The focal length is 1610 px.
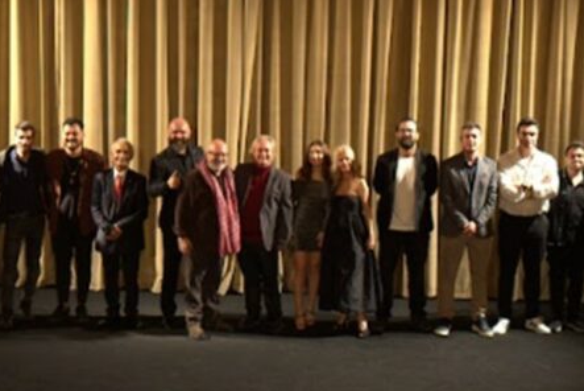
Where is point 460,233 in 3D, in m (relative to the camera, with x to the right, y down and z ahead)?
(1.18, 0.26, 11.36)

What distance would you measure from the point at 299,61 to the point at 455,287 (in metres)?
2.12

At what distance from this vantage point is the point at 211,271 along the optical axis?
11206 mm

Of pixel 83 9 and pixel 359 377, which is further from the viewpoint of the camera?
pixel 83 9

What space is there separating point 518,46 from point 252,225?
110 inches

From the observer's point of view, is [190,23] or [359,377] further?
[190,23]

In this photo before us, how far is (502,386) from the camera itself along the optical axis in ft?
34.0

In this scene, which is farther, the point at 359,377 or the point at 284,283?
the point at 284,283

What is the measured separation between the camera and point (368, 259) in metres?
11.4

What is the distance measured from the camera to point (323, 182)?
11239 mm

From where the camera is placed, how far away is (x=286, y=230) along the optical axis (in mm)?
11128

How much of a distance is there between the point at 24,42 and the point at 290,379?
391 cm

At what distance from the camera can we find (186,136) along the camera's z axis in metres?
11.4

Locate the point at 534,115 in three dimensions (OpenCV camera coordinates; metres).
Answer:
(1.88, -0.62, 12.64)

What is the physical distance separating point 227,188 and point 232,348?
43.0 inches

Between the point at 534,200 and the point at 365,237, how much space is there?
1.21m

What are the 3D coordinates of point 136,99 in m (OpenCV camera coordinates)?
(-1.23, -0.75, 12.68)

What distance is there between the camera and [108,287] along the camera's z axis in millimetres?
11387

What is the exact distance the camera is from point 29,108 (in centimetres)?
1274

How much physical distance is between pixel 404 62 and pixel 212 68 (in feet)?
4.90

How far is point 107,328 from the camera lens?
37.5 ft
